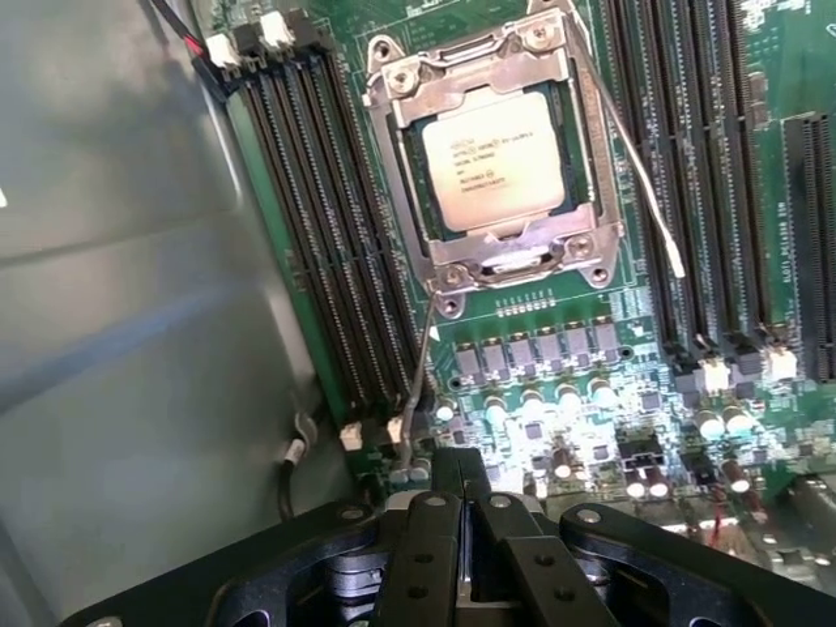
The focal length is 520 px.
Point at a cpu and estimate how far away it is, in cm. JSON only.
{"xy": [494, 160], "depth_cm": 17.2}
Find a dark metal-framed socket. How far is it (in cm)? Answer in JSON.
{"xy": [392, 98], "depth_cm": 17.5}
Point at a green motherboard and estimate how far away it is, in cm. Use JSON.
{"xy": [575, 353], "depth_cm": 18.9}
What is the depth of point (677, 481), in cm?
20.2
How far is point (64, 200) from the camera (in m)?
0.119
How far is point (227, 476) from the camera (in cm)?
16.0
